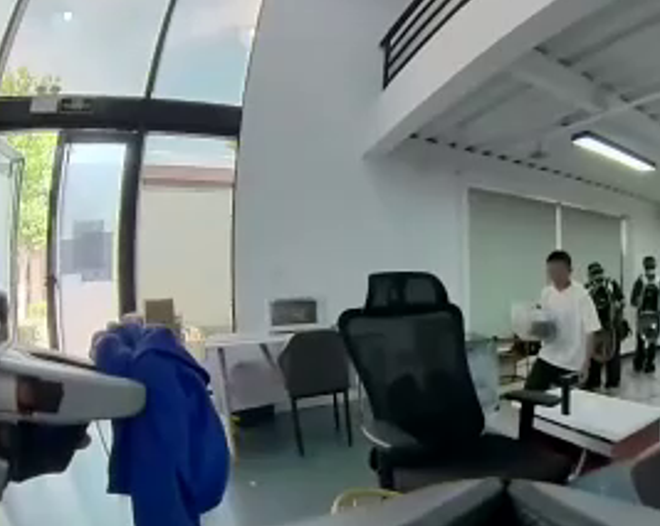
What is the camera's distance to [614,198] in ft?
15.127

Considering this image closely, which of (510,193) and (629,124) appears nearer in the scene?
(629,124)

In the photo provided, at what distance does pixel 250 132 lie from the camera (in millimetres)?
3675

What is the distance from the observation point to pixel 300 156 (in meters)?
3.741

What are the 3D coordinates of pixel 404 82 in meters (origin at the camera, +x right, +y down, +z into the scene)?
(0.503, -1.463, 2.924)

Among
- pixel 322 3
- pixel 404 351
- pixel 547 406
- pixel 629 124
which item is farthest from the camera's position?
pixel 322 3

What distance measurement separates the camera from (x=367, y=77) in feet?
12.744

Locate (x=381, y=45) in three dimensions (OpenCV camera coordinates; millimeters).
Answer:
(398, -2360, 3912)

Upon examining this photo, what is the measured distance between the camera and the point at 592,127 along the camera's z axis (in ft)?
9.181

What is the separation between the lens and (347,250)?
378.5 centimetres

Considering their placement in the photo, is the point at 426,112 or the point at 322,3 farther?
the point at 322,3

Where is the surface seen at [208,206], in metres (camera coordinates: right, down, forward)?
(-1.175, -0.541, 3.894)

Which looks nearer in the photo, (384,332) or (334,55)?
(384,332)

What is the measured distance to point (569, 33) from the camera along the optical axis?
177.7 cm

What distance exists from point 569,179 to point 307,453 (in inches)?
184.96

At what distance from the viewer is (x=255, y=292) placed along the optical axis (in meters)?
3.631

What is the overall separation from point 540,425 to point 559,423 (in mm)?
105

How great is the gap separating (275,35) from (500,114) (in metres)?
2.357

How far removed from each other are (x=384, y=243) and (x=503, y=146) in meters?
1.719

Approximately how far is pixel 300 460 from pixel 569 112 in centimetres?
343.6

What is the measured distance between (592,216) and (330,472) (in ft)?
16.667

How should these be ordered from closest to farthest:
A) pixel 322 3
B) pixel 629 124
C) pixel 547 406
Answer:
1. pixel 547 406
2. pixel 629 124
3. pixel 322 3

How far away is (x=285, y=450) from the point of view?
97.93 inches
